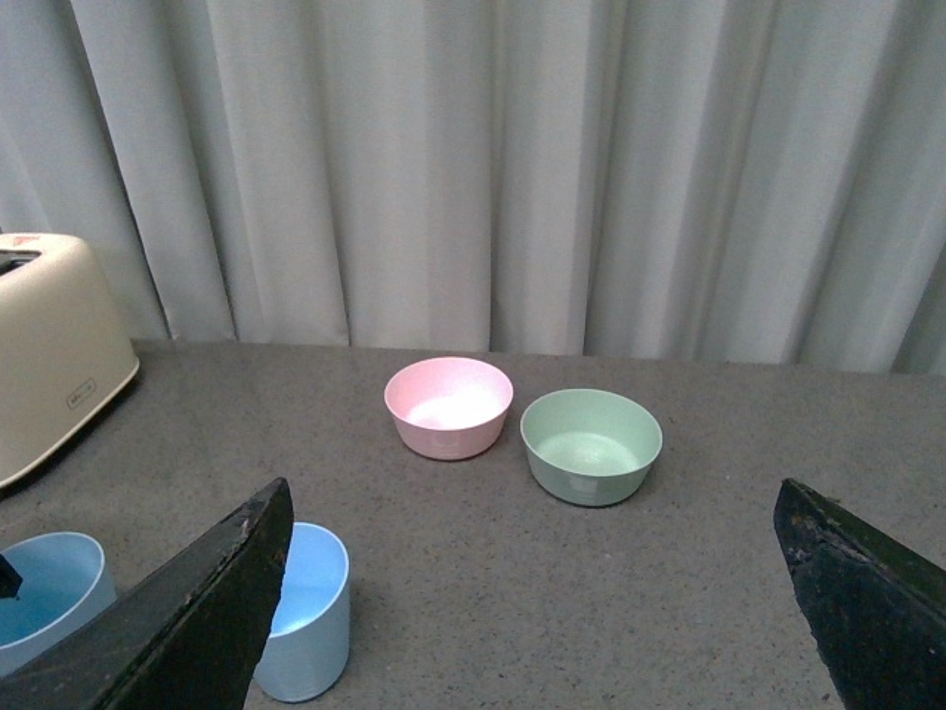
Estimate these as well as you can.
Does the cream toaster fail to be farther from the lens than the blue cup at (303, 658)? no
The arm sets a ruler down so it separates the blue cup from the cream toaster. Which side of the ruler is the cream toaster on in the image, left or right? left
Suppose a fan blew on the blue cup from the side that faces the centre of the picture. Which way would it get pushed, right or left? left
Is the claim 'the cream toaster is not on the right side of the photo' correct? yes
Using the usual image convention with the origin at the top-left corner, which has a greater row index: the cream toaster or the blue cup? the blue cup
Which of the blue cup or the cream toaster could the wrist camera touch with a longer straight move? the cream toaster
